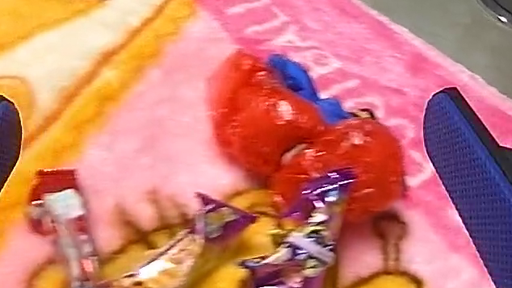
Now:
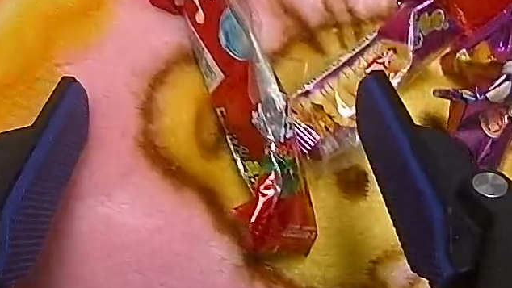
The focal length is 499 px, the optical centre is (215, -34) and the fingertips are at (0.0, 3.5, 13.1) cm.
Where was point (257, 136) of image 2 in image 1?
out of view
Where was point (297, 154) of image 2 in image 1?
out of view
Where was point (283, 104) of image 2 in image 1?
[88, 283]
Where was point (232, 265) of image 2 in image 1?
out of view
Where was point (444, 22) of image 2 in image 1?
[233, 215]
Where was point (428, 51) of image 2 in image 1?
[230, 235]
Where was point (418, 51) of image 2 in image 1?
[215, 238]
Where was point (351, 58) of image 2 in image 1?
[166, 249]
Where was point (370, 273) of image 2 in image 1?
out of view
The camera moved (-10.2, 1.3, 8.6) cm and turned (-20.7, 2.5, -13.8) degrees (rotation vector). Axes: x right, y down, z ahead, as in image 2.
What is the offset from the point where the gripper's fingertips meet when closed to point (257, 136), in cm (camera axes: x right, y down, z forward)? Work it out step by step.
In image 1: out of view, so can't triangulate
Depth ~ 11.7 cm
Right of the camera ~ 1.0 cm
Down from the camera ~ 4.2 cm
From the fingertips = (right, down, depth) - fingertips = (1.0, 4.2, 11.7) - (0.0, 3.5, 13.1) = (1.0, 0.7, -1.4) cm
Between the fingers? yes
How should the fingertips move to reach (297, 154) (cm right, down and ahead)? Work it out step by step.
In image 1: out of view, so can't triangulate
Depth ~ 11.5 cm
Right of the camera ~ 2.0 cm
Down from the camera ~ 4.6 cm
From the fingertips = (right, down, depth) - fingertips = (2.0, 4.6, 11.5) - (0.0, 3.5, 13.1) = (2.0, 1.1, -1.6) cm
Between the fingers? maybe
